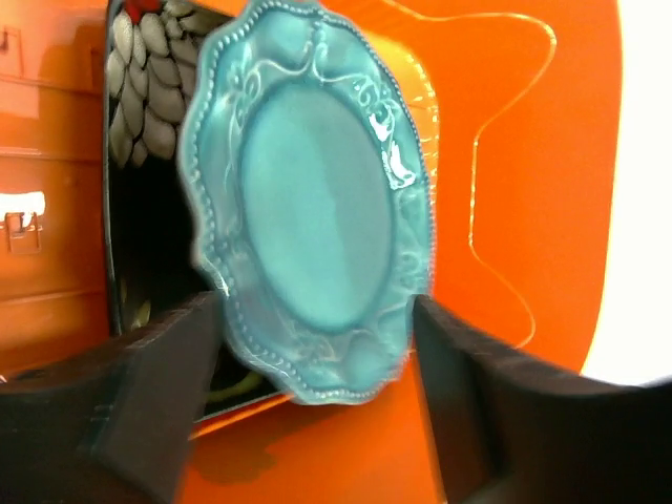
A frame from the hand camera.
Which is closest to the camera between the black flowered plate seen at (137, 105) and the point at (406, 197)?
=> The black flowered plate seen at (137, 105).
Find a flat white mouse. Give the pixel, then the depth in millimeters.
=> I don't see any flat white mouse in this image.
